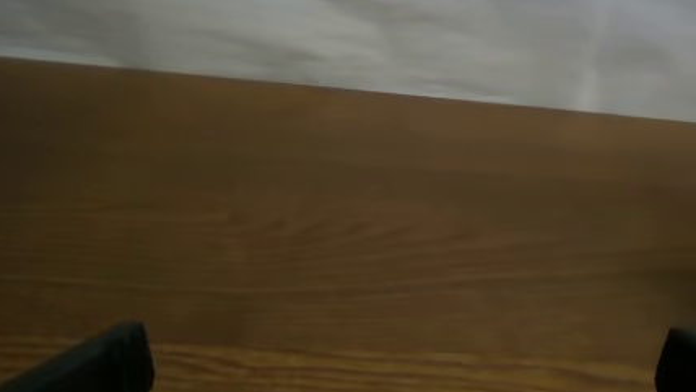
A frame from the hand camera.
which of the surface at [368, 308] and the wooden table seen at [376, 228] does the camera see from farther away
Return JSON.
Answer: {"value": "wooden table seen at [376, 228]"}
how far the surface at [233, 139] from the wooden table seen at [376, 228]
Use millimetres. Return JSON.
Answer: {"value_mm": 181}
Say the depth of the surface at [233, 139]. Use millimetres. Return JSON.
Answer: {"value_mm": 509}
Is the surface at [296, 300] more remote from the camera than the surface at [397, 222]? Return JSON.
Answer: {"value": false}
Which of the two, the surface at [257, 5] or the surface at [28, 361], is further from the camera? Return JSON.
Answer: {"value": "surface at [257, 5]"}
In the actual world, the surface at [28, 361] is how far from the surface at [545, 278], in millimetres? Return JSON.
Answer: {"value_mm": 320}
From the camera, how far is the surface at [545, 278], in millimetres? Return JSON.
Answer: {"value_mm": 372}
